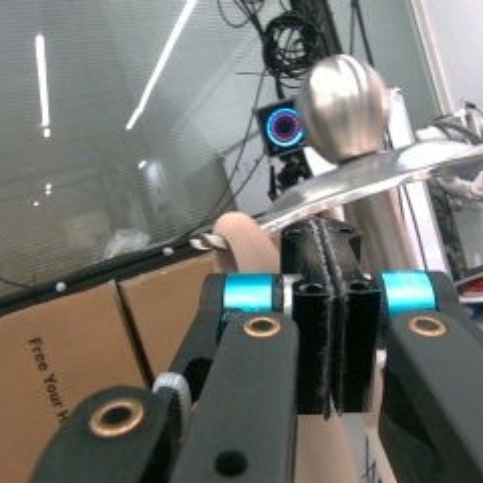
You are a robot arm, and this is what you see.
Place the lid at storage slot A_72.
**Give me the width of the object seen at (x=343, y=95), please. Give it in inches. Round it.**
1

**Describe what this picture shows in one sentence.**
A black gripper with bright blue accents holds a shiny metal lid with a rounded knob, with cardboard, cables and a glass-like panel behind it.

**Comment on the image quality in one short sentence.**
The image is fairly low resolution and slightly soft, but the lighting is bright enough to see the main objects.

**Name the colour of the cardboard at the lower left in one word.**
Brown

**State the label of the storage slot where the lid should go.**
Slot A_72

